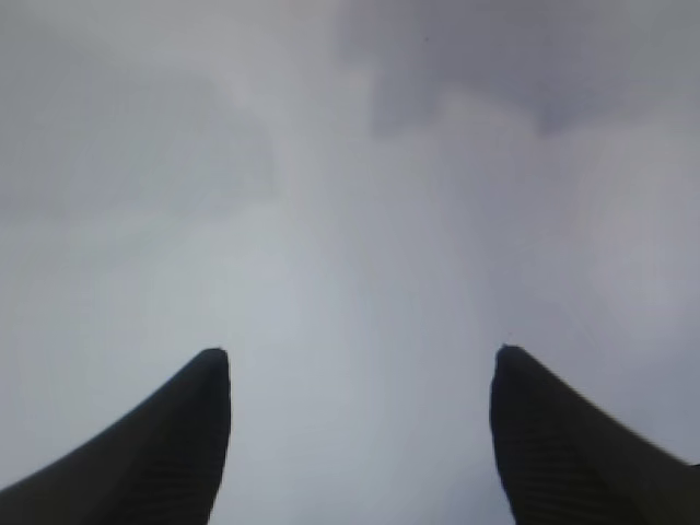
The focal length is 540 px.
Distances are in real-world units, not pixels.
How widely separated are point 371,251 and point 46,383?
166 mm

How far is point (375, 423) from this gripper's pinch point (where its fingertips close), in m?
0.153

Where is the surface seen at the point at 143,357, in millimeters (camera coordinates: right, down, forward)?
(-97, 53, 254)

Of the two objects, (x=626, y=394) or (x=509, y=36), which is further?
(x=626, y=394)

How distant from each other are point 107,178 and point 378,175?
117 millimetres

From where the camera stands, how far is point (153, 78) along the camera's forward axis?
22.4cm

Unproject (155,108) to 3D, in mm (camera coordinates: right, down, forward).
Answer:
(-82, -57, 227)

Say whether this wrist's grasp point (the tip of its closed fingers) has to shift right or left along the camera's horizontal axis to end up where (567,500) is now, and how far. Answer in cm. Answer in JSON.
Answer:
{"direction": "right", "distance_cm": 3.1}

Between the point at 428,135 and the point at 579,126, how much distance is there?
6.3 centimetres

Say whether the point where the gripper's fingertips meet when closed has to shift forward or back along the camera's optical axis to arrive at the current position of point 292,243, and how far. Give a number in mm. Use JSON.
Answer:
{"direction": "forward", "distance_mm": 120}

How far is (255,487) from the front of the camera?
0.271 metres

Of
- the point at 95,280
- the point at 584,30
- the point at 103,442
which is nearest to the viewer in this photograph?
the point at 103,442

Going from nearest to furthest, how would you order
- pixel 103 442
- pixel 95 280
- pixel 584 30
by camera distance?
pixel 103 442
pixel 584 30
pixel 95 280

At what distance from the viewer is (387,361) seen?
0.835ft

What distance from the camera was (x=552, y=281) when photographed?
0.803 ft

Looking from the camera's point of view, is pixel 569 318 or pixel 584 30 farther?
pixel 569 318

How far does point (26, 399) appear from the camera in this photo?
0.259m

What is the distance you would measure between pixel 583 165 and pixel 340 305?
12.3 centimetres

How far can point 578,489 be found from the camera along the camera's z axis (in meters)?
0.079

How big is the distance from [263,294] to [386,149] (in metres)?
0.086

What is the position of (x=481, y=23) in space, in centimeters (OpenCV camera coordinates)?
(5.3, -8.9, 21.9)

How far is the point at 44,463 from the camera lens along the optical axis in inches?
10.55

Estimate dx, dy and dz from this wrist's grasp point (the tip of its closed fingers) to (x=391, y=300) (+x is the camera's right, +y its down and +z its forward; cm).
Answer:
(1.7, -0.6, 12.7)

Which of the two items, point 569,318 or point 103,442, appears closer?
point 103,442

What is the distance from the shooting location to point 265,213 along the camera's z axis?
0.780ft

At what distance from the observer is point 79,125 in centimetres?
22.9

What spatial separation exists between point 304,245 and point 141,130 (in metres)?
0.084
